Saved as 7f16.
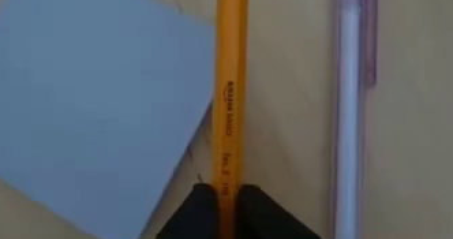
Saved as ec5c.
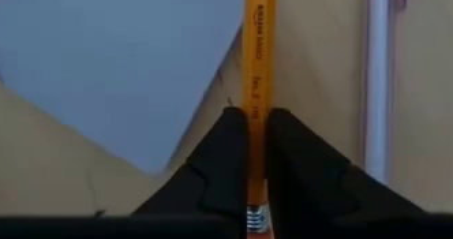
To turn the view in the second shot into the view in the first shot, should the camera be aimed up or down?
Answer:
Up
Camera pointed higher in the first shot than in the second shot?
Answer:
Yes
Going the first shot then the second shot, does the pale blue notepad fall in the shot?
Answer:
No
